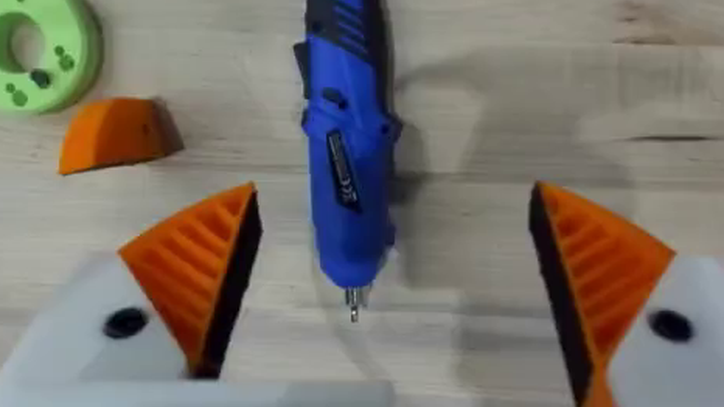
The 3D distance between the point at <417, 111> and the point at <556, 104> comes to 4 in.
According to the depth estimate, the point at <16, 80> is 14 in from the camera.
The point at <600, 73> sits 14 in from the camera.
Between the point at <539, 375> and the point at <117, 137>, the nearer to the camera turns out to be the point at <117, 137>.
